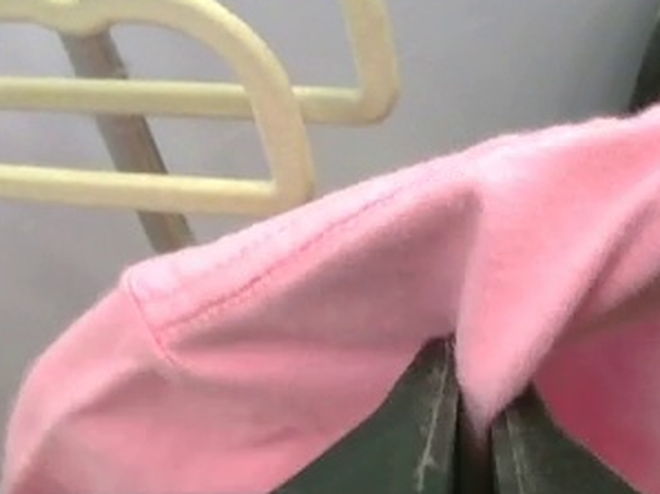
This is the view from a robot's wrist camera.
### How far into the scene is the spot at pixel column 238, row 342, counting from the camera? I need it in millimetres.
140 mm

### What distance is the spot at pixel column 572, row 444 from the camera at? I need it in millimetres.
95 mm

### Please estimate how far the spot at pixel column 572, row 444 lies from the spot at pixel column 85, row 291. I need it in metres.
0.557 m

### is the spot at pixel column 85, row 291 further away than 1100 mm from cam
no

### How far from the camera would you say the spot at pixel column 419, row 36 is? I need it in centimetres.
64.3 cm

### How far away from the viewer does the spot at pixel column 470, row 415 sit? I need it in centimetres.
11.0 cm

